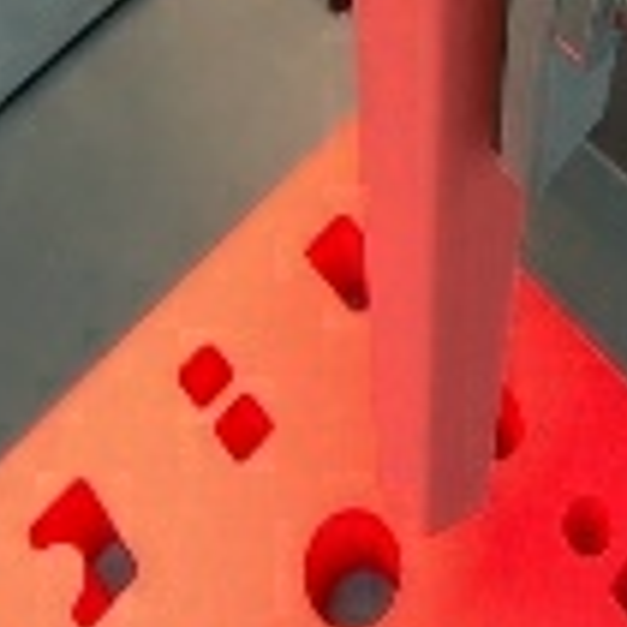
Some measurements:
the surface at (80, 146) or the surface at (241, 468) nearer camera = surface at (241, 468)
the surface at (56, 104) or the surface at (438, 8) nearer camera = surface at (438, 8)
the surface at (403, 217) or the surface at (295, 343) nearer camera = surface at (403, 217)
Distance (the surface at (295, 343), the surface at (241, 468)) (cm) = 4.5
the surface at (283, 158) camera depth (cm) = 48.8
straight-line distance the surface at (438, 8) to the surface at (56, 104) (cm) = 43.3
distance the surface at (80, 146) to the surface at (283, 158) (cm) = 11.0
